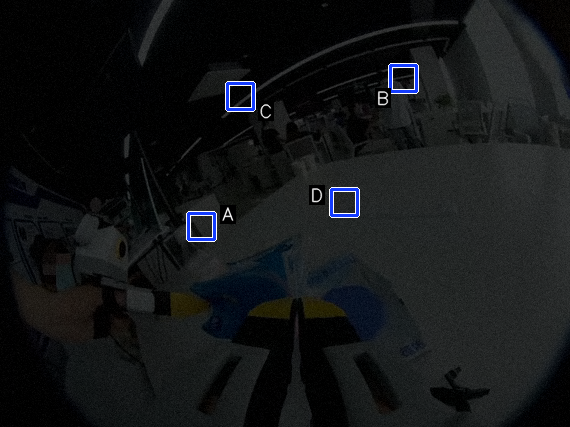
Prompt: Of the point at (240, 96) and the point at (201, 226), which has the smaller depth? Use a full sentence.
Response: Checking the point at (240, 96) against the point at (201, 226), the one with less depth is the point at (201, 226).

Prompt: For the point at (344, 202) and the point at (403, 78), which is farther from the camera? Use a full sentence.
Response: From the camera's viewpoint, the farther of the point at (344, 202) and the point at (403, 78) is the point at (403, 78).

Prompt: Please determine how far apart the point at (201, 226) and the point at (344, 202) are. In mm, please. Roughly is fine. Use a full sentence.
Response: The point at (201, 226) and the point at (344, 202) sit about 1735mm from each other.

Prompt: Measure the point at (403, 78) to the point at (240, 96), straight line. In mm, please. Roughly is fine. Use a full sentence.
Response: Taking depth into account, the point at (403, 78) and the point at (240, 96) are 4429mm apart.

